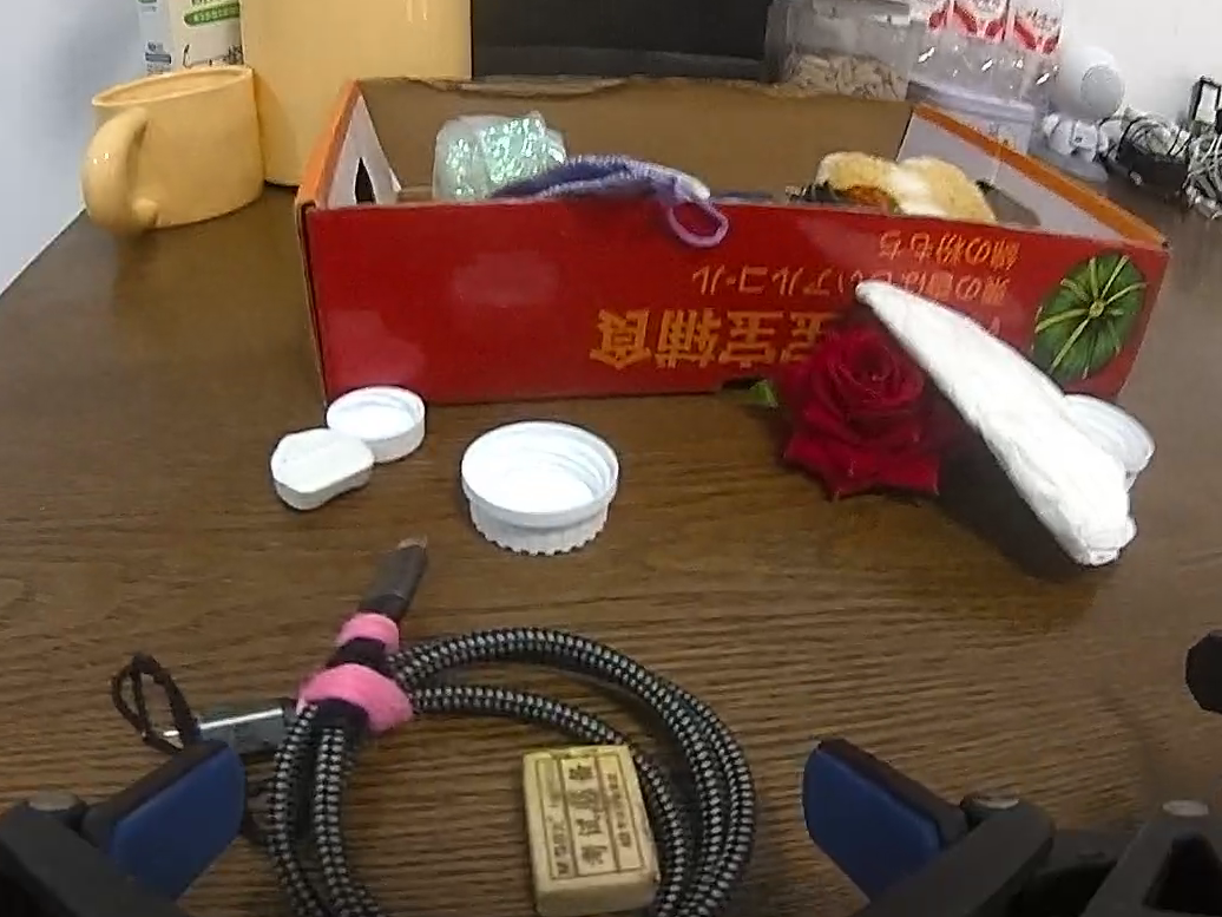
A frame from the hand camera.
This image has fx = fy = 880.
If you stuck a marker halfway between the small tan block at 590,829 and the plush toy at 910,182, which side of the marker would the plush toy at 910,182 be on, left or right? right
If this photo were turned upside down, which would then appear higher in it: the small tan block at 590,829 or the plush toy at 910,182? the small tan block
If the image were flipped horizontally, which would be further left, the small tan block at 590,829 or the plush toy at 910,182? the plush toy
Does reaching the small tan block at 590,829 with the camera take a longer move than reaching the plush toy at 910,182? no
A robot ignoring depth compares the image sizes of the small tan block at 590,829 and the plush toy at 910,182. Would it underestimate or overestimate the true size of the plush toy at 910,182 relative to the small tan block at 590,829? underestimate
